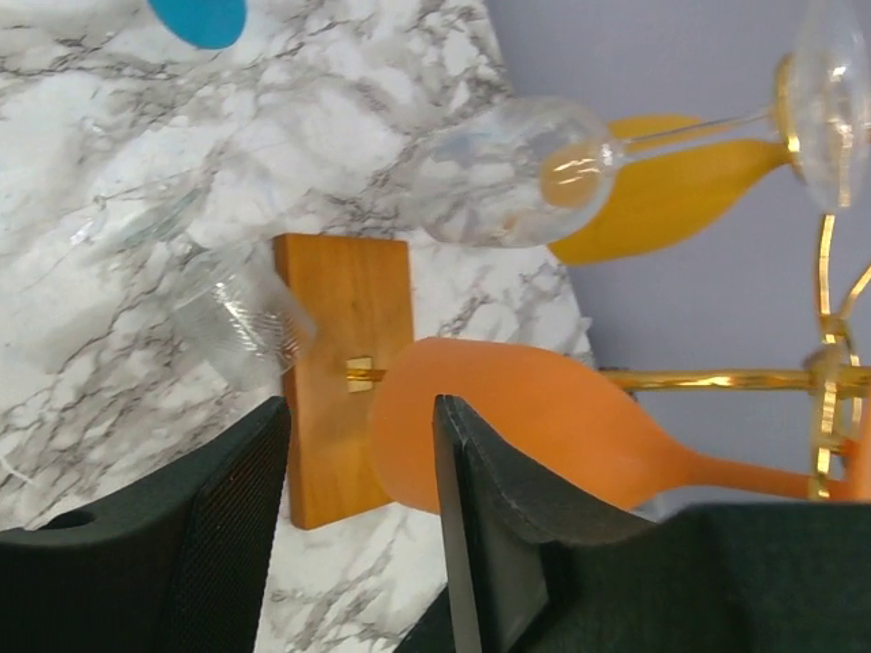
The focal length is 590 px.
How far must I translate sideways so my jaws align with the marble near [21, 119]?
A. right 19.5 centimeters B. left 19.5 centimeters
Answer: B
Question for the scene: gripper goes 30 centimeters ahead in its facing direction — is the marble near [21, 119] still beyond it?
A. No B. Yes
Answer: A
